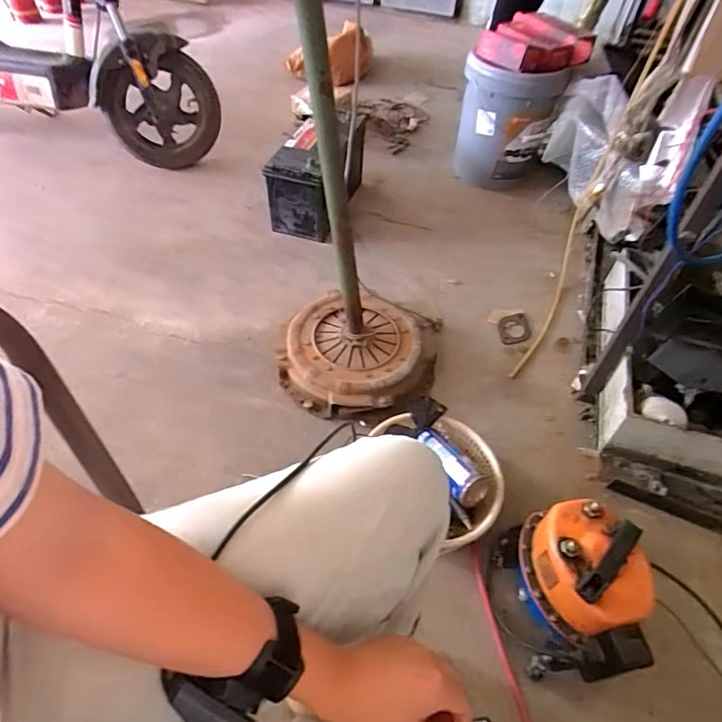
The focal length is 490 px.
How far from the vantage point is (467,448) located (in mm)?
926

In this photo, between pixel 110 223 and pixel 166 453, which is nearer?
pixel 166 453

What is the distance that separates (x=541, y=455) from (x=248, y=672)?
0.804 metres

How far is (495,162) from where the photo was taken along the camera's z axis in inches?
62.74

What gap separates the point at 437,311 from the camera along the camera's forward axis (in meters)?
1.272

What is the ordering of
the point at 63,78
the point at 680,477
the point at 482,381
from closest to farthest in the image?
1. the point at 680,477
2. the point at 482,381
3. the point at 63,78

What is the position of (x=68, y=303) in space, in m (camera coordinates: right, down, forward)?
(-0.723, -0.143, 1.204)

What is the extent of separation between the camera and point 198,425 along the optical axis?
1006 mm

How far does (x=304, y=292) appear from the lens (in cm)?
123.3

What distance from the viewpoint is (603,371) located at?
1.033m

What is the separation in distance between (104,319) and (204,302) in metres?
0.237

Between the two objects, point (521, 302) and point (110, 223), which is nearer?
point (521, 302)

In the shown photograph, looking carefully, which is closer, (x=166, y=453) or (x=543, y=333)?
(x=166, y=453)

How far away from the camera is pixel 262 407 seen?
1040 mm

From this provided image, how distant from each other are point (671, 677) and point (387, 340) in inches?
29.89

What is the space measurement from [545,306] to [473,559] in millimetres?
726

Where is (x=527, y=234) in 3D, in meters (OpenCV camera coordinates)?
(0.514, -0.390, 1.498)

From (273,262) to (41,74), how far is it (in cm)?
94.4

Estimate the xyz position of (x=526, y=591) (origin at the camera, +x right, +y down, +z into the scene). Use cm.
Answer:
(25.6, 35.5, 76.4)

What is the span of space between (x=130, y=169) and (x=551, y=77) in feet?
4.387

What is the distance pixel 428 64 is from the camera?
215.7cm

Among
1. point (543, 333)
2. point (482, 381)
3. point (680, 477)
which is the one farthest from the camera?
point (543, 333)

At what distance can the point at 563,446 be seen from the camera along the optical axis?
1.016 m
